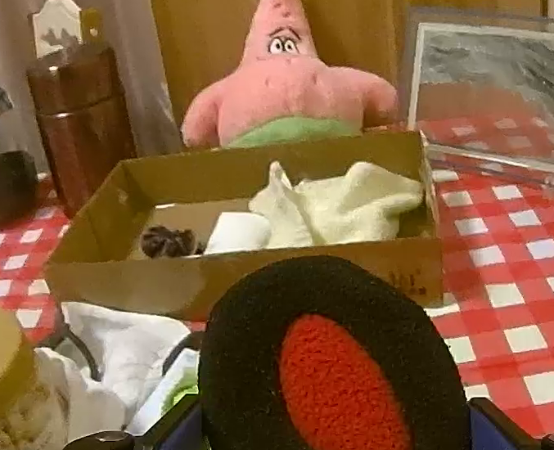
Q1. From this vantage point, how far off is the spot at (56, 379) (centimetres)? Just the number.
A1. 34.0

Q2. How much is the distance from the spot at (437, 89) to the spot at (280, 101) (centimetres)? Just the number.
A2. 17.3

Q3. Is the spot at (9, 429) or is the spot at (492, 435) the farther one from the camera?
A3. spot at (9, 429)

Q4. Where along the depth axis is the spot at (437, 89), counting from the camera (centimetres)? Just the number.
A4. 64.7

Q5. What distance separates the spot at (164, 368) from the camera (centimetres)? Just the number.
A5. 43.9

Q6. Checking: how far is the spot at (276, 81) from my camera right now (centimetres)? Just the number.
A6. 63.6

